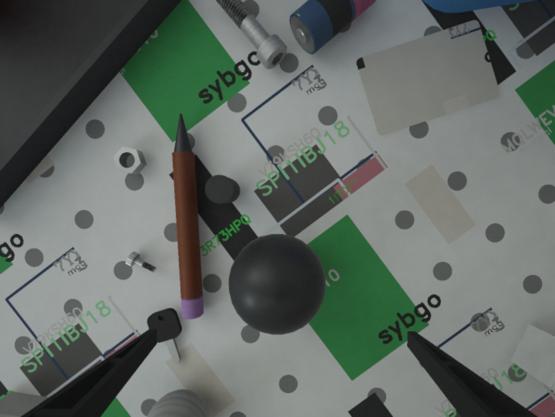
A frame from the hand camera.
I want to know how far the card at (x=428, y=77) is from the camera. (Unit: millimeters) No need to be exact. Tell me briefly. -> Roughly 186 mm from the viewpoint.
Tell me if the key at (x=167, y=330) is nearer to the camera than 90 mm. -> no
If I'm looking through this camera, how far away is the nut at (x=123, y=157)? (Unit: millimeters) No need to be exact. Tell me briefly. -> Maybe 186 mm.
I'm trying to figure out if the ball at (x=277, y=284) or the bolt at (x=139, y=262) is closer to the camera. Which? Tell me briefly. -> Closer: the ball
What distance separates the surface at (x=209, y=330) from the camera? (Unit: millimeters) No need to be exact. Tell me briefly. -> Maybe 193 mm.
